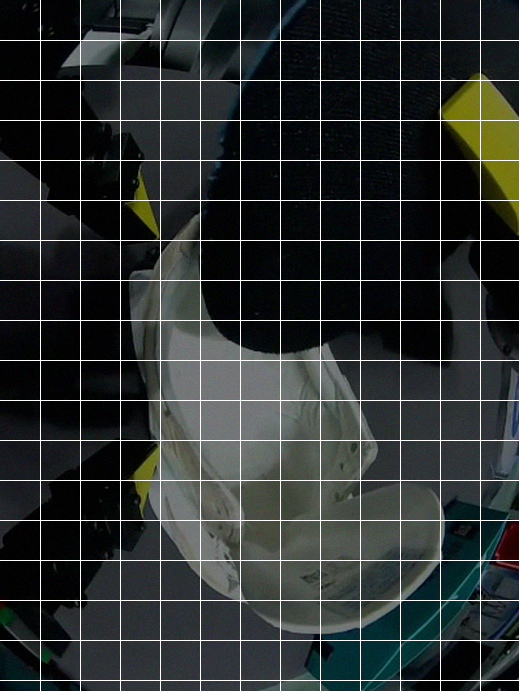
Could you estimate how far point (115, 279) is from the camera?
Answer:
16.7 centimetres
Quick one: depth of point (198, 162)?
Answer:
19.5 centimetres
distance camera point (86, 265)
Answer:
15.7 centimetres
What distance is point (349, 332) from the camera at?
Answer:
25.9 centimetres
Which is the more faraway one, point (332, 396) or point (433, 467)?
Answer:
point (433, 467)
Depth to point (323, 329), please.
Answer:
9.8 centimetres
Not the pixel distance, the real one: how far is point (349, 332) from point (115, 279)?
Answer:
21.0 centimetres
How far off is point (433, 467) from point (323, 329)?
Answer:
40.7 centimetres
